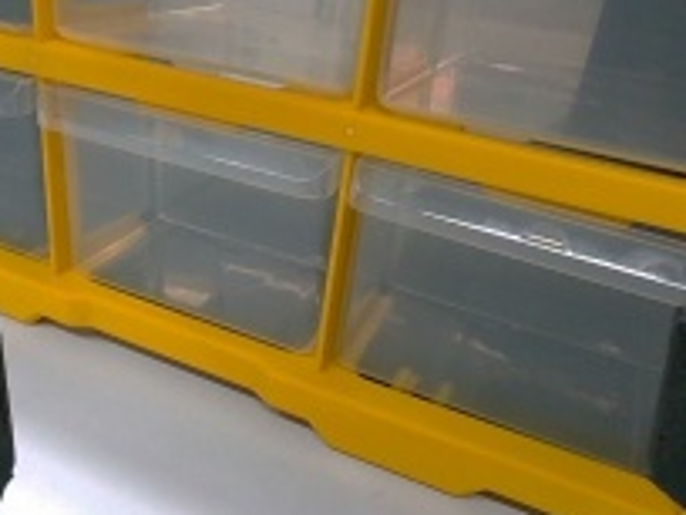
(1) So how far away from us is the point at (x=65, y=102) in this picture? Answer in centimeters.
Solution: It's 25.4 centimeters away.
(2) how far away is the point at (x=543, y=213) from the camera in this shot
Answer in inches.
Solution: Depth: 8.1 inches.
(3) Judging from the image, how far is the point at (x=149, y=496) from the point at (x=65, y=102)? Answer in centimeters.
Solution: I get 14.0 centimeters.
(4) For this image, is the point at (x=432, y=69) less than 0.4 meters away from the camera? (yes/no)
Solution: yes
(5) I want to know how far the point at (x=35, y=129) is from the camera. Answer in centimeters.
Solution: Approximately 27.4 centimeters.
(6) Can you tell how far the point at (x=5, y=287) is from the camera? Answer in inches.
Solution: 11.7 inches.
